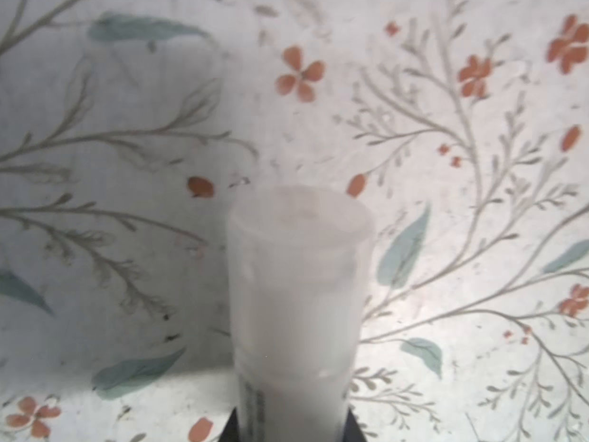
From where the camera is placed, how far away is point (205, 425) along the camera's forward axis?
114 millimetres

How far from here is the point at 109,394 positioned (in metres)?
0.10

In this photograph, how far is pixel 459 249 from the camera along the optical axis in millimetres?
121

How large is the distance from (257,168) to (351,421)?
6.9 cm

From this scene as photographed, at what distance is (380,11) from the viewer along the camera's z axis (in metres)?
0.10

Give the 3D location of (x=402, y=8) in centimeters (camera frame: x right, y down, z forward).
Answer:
(3.2, -5.8, 9.8)

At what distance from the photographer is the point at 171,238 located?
9.8 centimetres

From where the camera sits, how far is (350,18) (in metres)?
0.10

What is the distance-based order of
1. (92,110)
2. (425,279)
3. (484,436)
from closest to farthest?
(92,110) < (425,279) < (484,436)

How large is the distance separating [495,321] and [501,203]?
4.7cm

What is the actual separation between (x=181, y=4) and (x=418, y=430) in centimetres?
17.1

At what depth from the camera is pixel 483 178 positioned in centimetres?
11.6

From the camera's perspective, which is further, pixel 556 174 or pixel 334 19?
pixel 556 174

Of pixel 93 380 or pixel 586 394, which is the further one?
pixel 586 394

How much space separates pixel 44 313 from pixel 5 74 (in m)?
0.06

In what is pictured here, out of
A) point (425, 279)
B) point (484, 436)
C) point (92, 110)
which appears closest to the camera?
point (92, 110)

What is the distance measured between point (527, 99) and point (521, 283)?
66mm

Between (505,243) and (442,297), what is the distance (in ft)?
0.10

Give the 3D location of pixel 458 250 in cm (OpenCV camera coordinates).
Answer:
(6.1, 1.1, 12.1)

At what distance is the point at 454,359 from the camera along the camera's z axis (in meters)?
0.13

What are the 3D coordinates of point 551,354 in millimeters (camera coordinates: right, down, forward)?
(116, 57, 143)

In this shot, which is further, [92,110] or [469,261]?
[469,261]

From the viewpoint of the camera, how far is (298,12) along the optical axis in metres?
0.09
